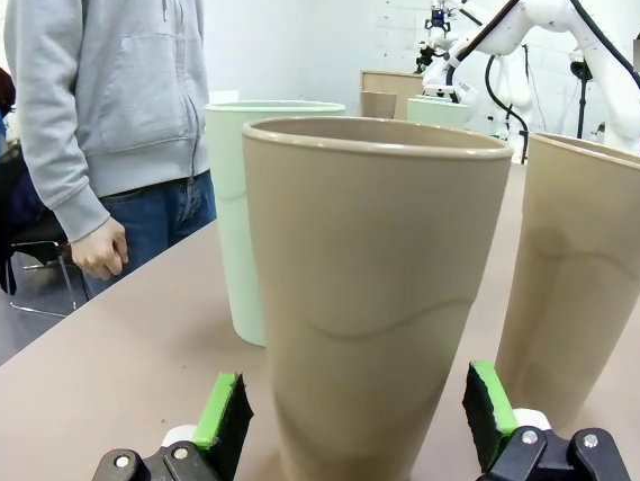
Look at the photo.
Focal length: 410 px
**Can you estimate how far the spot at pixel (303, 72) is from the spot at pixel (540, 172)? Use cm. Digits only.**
356.2

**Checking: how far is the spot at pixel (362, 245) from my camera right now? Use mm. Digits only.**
101

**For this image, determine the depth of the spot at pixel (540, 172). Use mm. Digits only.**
180

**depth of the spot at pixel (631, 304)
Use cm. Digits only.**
16.9

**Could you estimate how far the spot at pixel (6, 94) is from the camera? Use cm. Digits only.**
265.4

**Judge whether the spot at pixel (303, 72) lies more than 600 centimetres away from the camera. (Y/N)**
N.

